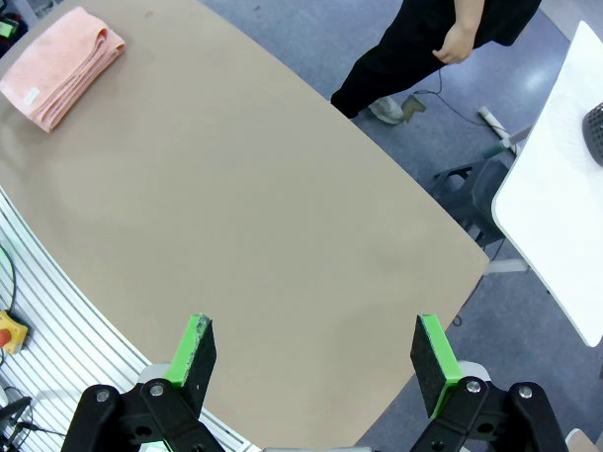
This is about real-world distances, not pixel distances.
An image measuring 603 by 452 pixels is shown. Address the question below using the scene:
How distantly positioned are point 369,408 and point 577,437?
2.165 meters

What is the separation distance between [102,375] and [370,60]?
121.0 cm

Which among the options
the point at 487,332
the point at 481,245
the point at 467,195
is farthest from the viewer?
the point at 487,332

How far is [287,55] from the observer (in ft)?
5.511

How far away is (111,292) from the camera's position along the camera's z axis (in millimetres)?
579

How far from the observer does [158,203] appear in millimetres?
618

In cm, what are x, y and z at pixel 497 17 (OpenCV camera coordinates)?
(48.8, -52.1, 68.7)

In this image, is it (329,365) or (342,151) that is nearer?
(329,365)

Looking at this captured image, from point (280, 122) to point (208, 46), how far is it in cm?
23.8

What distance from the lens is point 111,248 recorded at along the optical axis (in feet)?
1.938

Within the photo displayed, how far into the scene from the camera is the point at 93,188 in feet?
1.967

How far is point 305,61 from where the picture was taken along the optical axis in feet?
5.545

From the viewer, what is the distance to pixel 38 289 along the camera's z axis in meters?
0.676

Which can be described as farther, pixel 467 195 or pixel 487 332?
pixel 487 332

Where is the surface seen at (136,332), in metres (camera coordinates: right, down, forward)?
(-0.296, 0.191, 0.577)

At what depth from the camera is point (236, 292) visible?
0.620 meters

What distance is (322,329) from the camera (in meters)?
0.635

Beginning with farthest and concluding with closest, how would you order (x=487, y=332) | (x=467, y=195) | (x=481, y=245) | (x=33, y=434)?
(x=487, y=332) > (x=481, y=245) > (x=467, y=195) > (x=33, y=434)

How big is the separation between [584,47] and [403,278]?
4.062 feet

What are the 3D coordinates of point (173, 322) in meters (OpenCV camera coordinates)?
(-0.228, 0.172, 0.592)

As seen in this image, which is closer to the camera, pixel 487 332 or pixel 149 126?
pixel 149 126

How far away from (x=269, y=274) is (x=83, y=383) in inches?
20.83

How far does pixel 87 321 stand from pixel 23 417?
36.3cm
